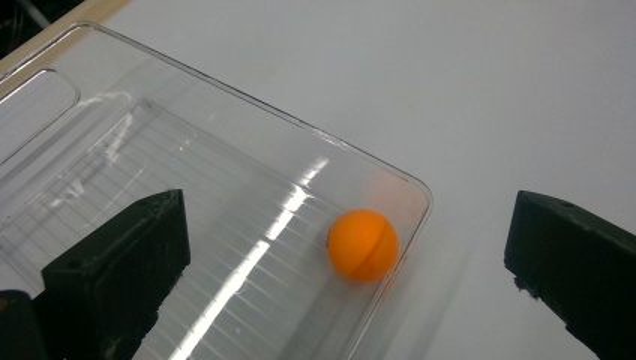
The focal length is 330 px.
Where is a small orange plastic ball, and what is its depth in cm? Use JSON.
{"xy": [363, 245], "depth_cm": 17.2}
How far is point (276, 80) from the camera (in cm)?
29.0
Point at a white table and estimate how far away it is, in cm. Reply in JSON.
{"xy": [524, 90], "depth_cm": 26.3}
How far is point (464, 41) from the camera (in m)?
0.294
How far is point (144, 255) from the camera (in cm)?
6.8
